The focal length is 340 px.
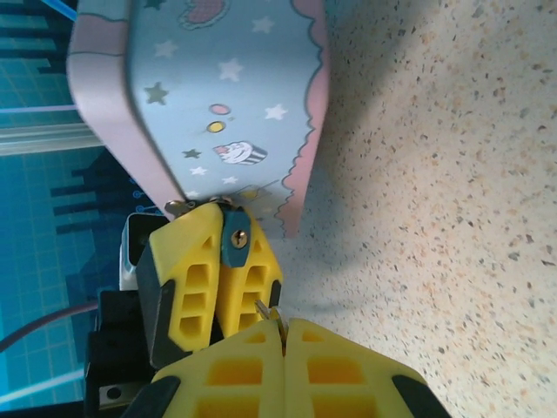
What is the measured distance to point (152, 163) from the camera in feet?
0.430

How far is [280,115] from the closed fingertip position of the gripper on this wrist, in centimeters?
6.9

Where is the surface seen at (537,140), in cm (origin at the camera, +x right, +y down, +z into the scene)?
(9.0, -2.5, 11.8)

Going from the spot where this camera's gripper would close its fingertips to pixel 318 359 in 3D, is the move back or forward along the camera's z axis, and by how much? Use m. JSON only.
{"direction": "back", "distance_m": 0.022}

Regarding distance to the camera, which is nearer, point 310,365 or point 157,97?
point 310,365

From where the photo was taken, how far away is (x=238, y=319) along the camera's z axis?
6.36 inches

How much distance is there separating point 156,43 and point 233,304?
0.366 feet

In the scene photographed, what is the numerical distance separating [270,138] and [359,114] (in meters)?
0.102

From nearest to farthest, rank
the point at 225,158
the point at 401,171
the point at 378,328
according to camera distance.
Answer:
the point at 225,158 < the point at 401,171 < the point at 378,328

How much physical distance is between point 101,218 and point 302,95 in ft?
2.485

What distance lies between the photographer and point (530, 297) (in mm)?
130

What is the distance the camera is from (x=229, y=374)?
7.3 cm

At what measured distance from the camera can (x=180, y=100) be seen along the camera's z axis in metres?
0.103

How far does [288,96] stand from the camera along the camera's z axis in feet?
0.345

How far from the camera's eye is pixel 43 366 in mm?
635

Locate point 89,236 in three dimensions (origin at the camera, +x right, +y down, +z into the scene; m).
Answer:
(-0.410, 0.051, 0.728)

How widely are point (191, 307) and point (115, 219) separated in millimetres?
690

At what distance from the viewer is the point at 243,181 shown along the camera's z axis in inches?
5.90

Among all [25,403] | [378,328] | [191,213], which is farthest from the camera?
[25,403]

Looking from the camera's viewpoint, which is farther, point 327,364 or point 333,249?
point 333,249

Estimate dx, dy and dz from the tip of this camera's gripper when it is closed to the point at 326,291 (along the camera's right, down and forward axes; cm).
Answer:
(3.8, 3.1, 19.1)

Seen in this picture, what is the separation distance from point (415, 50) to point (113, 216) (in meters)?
0.743

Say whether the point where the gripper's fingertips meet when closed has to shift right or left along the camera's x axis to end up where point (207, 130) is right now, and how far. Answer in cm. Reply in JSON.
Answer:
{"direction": "left", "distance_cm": 2.6}

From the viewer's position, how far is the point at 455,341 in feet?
0.549

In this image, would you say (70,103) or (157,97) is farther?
(70,103)

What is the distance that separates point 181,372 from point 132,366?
0.119 m

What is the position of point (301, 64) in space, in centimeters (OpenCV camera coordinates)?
(0.6, -4.4, 10.1)
